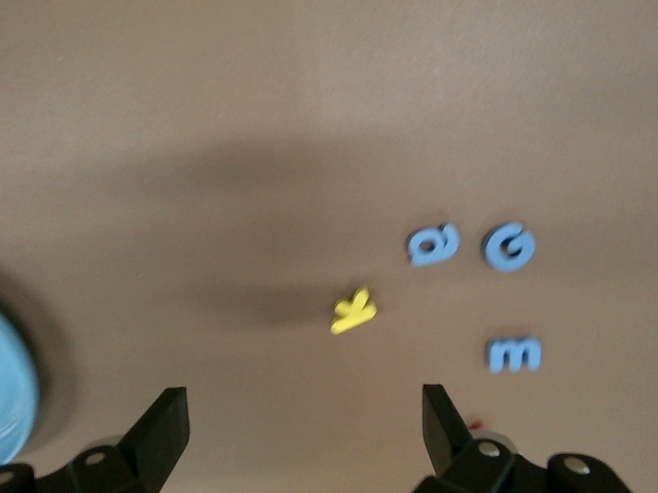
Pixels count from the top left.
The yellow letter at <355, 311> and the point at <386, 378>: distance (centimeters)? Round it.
7 centimeters
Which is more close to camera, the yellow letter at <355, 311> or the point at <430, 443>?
The point at <430, 443>
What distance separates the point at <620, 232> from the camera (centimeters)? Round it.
27 centimeters
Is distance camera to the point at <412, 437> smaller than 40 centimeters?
Yes
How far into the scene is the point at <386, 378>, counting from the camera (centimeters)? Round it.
31 centimeters
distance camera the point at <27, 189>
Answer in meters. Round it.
0.27 meters
